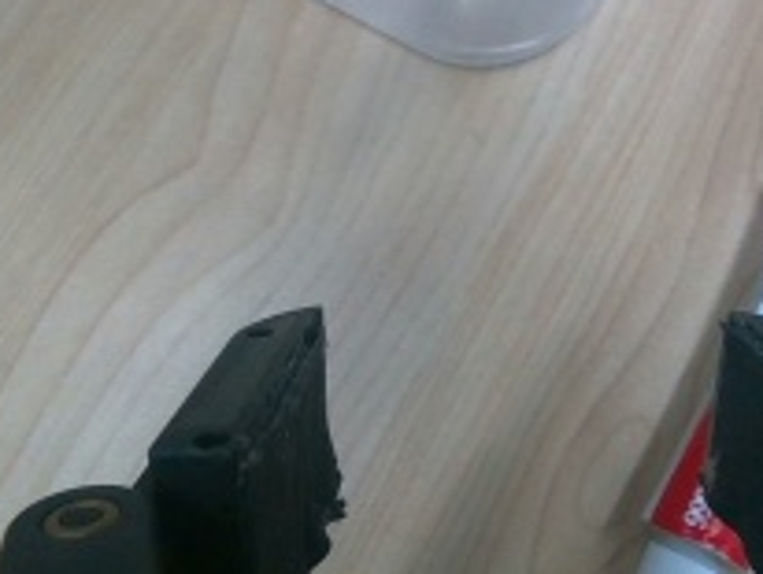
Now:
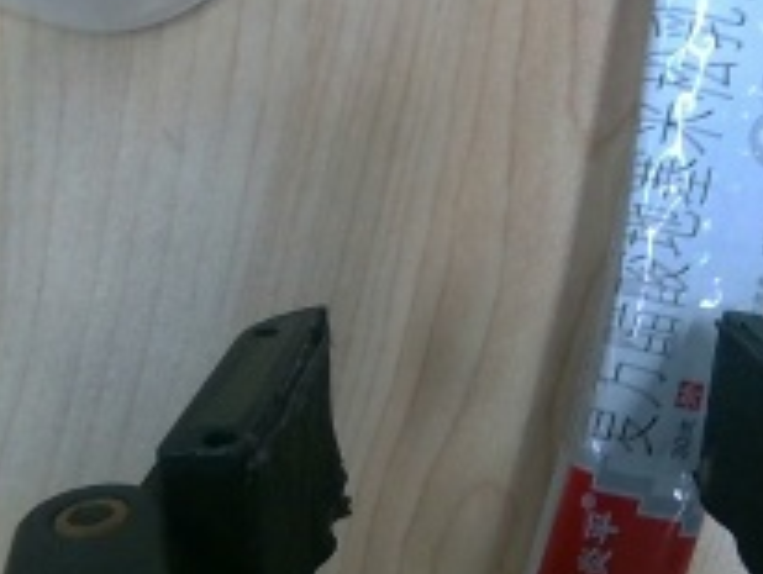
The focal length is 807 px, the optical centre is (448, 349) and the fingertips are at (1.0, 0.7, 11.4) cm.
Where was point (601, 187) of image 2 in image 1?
out of view
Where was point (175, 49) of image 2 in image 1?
[495, 86]
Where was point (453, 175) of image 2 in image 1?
[662, 197]
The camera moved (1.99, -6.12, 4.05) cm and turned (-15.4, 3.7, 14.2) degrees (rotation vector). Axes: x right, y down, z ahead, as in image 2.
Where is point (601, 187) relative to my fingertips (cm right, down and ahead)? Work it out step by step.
Match in image 1: out of view, so can't triangulate
Estimated depth ≈ 12.0 cm
Right of the camera = (x - centre x) · depth / focal length = (601 - 448) · 12.0 / 807 = 2.3 cm
Down from the camera = (y - centre y) · depth / focal length = (187 - 349) · 12.0 / 807 = -2.4 cm
From the fingertips = (right, down, depth) - fingertips = (2.3, -2.4, 12.0) - (1.0, 0.7, 11.4) = (1.3, -3.1, 0.6) cm
Between the fingers? no
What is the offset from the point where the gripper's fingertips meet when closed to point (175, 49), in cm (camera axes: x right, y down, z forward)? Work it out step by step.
Match in image 1: (495, 86)
Lens distortion: small
With the camera's turn undone = (495, 86) rotated by (15.4, -3.7, -14.2) degrees = (341, -180)
Parallax in y = -180 - 49 = -229 px
Pixels from centre = -180 - 349 = -529 px
Depth = (focal length · move down - pixels from centre · move ahead) / parallax = (807 · (-6.12) - (-529) · 4.05) / (-229) = (-4938.84 - (-2142.45)) / (-229) = -2796.39 / (-229) = 12.2 cm
Right of the camera = (x - centre x) · depth / focal length = (175 - 448) · 12.2 / 807 = -4.1 cm
Down from the camera = (y - centre y) · depth / focal length = (49 - 349) · 12.2 / 807 = -4.5 cm
From the fingertips = (right, down, depth) - fingertips = (-4.1, -4.5, 12.2) - (1.0, 0.7, 11.4) = (-5.1, -5.2, 0.8) cm
Between the fingers? no
